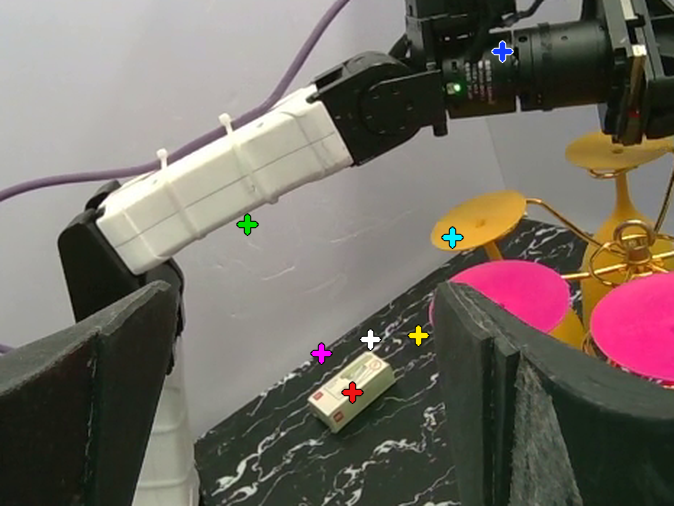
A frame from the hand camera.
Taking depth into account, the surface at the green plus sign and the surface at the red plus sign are 293 mm apart.
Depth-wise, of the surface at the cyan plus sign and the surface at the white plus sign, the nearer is the surface at the cyan plus sign.
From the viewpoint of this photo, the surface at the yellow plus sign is 878 mm away.
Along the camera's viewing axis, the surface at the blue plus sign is 366 mm out.
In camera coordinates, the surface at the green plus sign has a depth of 863 mm.
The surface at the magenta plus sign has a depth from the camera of 933 mm.
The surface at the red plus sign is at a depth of 768 mm.
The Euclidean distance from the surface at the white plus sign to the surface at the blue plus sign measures 610 mm.
